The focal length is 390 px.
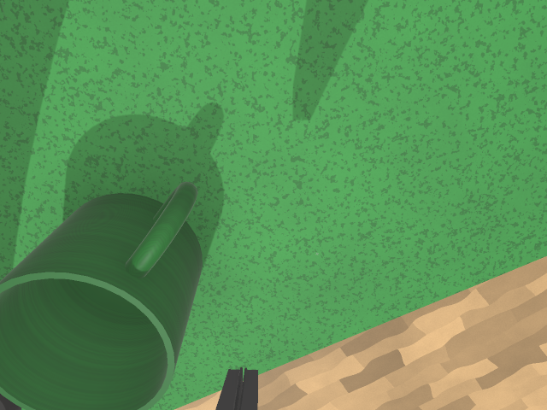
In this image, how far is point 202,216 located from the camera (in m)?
0.233

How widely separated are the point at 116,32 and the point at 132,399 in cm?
17.9

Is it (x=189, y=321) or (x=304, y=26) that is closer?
(x=304, y=26)

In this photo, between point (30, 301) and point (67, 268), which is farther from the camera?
point (30, 301)

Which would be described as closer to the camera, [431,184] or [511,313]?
[431,184]

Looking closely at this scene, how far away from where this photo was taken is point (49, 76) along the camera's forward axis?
0.655ft

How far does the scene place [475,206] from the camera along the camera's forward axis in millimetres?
233

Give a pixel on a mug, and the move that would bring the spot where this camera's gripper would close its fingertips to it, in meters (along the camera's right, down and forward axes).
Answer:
(91,324), offset (-0.100, 0.014, 0.113)

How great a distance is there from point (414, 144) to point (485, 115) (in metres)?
0.039

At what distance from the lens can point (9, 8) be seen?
0.614ft

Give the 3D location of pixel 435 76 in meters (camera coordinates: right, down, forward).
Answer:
(0.084, -0.066, 0.203)

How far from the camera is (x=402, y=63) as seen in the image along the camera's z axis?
20.0cm

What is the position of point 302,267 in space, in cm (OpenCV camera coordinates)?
(1.8, 4.0, 24.8)

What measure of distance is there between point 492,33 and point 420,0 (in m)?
0.041

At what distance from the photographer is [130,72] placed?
0.655 ft

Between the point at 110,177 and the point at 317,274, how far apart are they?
0.450ft

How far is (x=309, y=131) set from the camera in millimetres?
213

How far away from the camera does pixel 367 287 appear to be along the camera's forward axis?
0.837 ft
